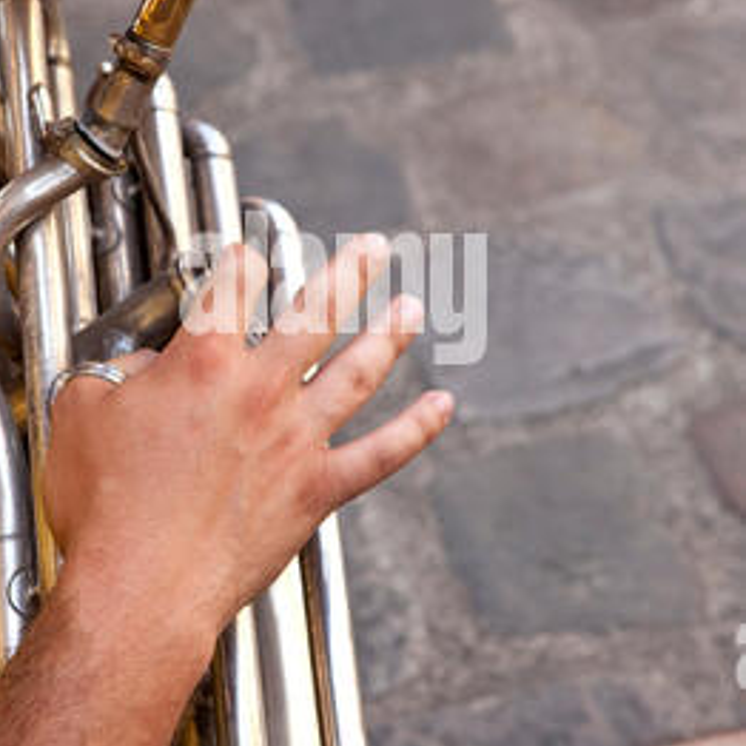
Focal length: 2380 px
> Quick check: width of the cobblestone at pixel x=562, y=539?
0.6 feet
